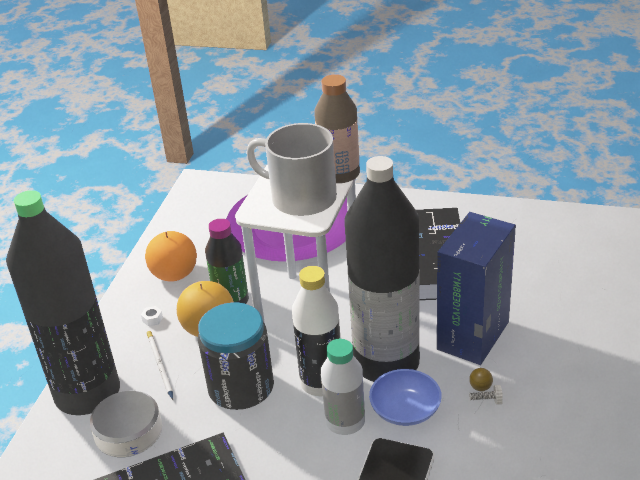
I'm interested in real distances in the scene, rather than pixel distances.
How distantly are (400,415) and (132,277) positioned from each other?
19.21 inches

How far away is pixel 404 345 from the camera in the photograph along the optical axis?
120.9 cm

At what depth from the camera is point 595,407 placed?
3.898 feet

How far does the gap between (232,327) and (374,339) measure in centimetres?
17.7

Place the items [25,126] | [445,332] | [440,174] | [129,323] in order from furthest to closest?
[25,126], [440,174], [129,323], [445,332]

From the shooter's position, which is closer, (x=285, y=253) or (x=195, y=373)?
(x=195, y=373)

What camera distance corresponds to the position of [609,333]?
4.226 feet

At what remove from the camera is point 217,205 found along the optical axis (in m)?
1.584

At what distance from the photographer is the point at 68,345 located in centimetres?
116.2

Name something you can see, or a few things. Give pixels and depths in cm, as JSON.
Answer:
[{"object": "bottle", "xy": [340, 126], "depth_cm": 119.3}, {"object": "bolt", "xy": [489, 395], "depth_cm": 119.6}]

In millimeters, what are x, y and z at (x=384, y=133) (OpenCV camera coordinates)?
(202, -334, 3017)

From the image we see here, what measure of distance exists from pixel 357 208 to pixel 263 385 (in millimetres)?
268

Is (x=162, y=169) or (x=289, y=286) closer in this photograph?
(x=289, y=286)

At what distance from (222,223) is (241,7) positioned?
2278 millimetres

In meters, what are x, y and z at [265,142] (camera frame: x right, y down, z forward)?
(-0.067, -0.119, 1.178)

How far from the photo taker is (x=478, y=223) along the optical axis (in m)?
1.221

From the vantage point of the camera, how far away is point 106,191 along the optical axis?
2865 millimetres

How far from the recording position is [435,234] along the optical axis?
4.710ft
